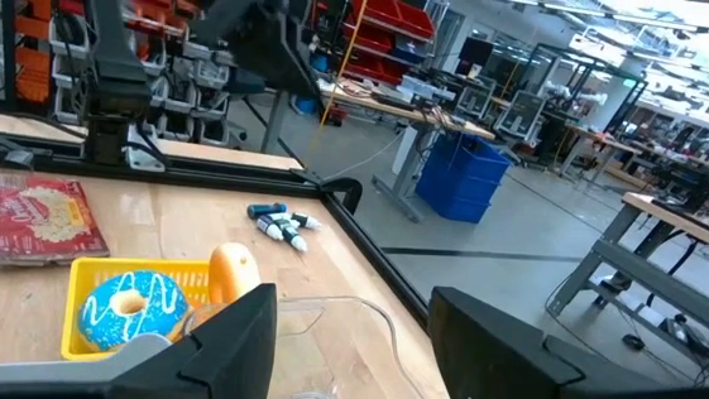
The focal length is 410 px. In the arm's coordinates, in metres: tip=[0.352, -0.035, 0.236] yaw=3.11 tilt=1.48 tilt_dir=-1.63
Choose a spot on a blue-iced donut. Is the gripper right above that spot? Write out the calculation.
Blue-iced donut: at (137, 304)
Spot straight below the gripper: below the image
Gap right in the image ≈ -0.111 m
Gap up in the image ≈ 0.180 m
Image right, in the arm's axes = (cos(yaw), sin(yaw)) = (cos(3.11), sin(3.11)) = (-1.000, 0.032)
Image up, in the arm's axes = (-sin(yaw), cos(yaw)) = (-0.032, -1.000)
Move = gap right × image right + gap up × image up = -0.111 × (-1.000, 0.032) + 0.180 × (-0.032, -1.000) = (0.105, -0.184) m
Goal = tip + move = (0.352, -0.035) + (0.105, -0.184) = (0.457, -0.219) m
Length of the move = √(0.105² + (-0.184)²) = 0.212 m
Lined up (within 0.02 m)? 0.212 ≥ 0.02, so no
